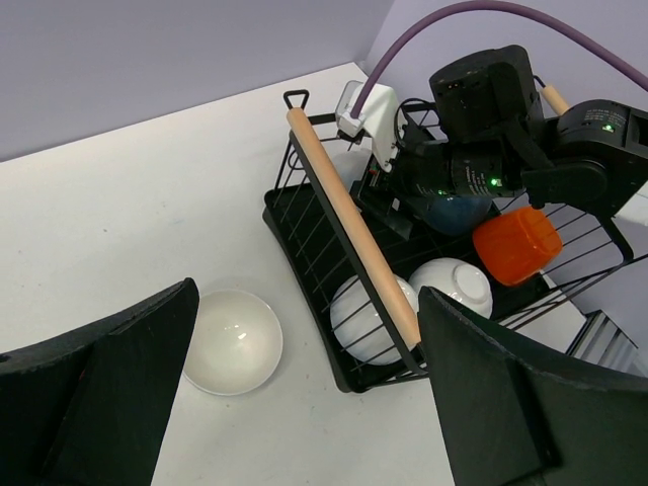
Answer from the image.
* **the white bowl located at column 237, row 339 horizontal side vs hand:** left
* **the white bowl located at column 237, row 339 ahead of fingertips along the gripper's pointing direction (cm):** 13.1
